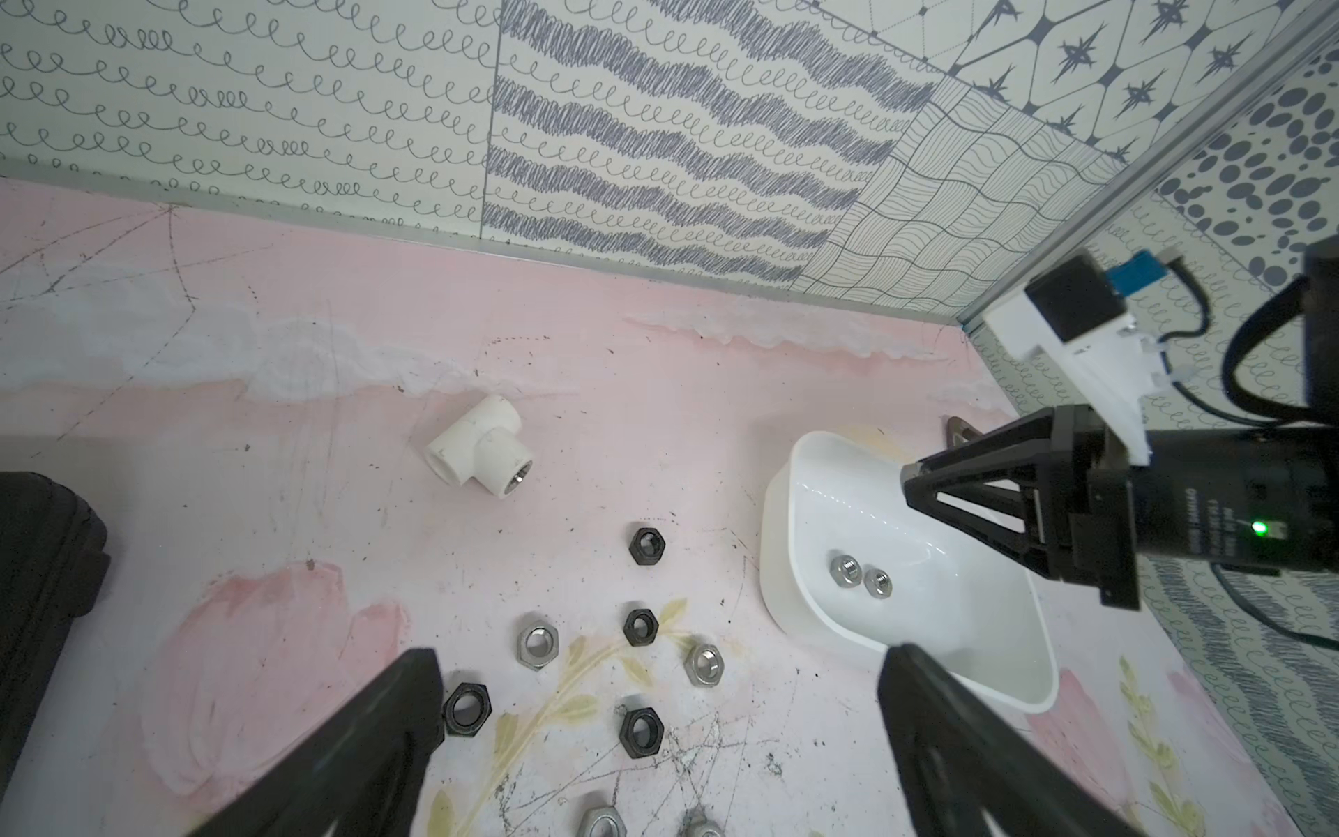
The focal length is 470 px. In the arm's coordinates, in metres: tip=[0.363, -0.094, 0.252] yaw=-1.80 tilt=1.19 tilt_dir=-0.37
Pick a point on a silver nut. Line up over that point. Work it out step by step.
Silver nut: pixel (537, 643)
Going straight down, the gripper lands at: (525, 771)
Error right in the picture ≈ -0.005 m (as if seen from straight overhead; perspective puts the point's pixel right of the landing spot)
Error up in the picture ≈ 0.060 m
Picture right, in the arm's axes = (cos(yaw), sin(yaw)) = (cos(-1.80), sin(-1.80)) = (-0.227, -0.974)
Picture up, in the arm's axes = (-sin(yaw), cos(yaw)) = (0.974, -0.227)
Move = error right × picture right + error up × picture up = -0.005 × (-0.227, -0.974) + 0.060 × (0.974, -0.227) = (0.060, -0.009) m
Target = tip + move = (0.363, -0.094) + (0.060, -0.009) = (0.423, -0.103) m
Distance to move = √(0.060² + (-0.009)²) = 0.061 m
Lined up before the move (within 0.02 m)? 0.061 ≥ 0.02, so no
